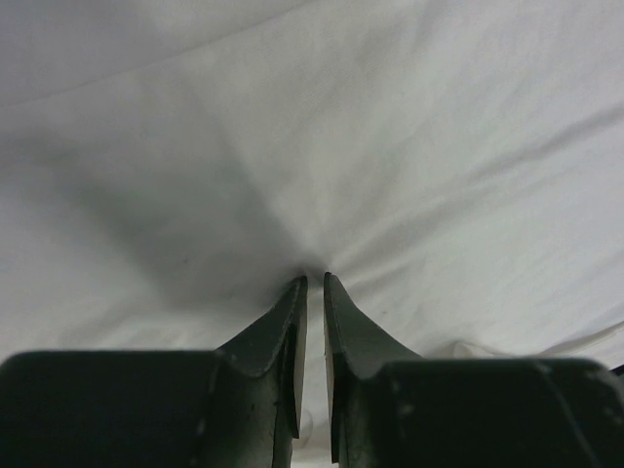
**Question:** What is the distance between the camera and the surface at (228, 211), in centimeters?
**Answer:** roughly 12.0 centimeters

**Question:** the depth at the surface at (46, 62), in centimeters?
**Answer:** roughly 8.3 centimeters

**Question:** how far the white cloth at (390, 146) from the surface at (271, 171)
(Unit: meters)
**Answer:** roughly 0.039 meters

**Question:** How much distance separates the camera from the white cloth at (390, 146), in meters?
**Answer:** roughly 0.122 meters

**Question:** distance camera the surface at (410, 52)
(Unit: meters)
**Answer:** roughly 0.104 meters

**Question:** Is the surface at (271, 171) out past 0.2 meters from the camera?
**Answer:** no

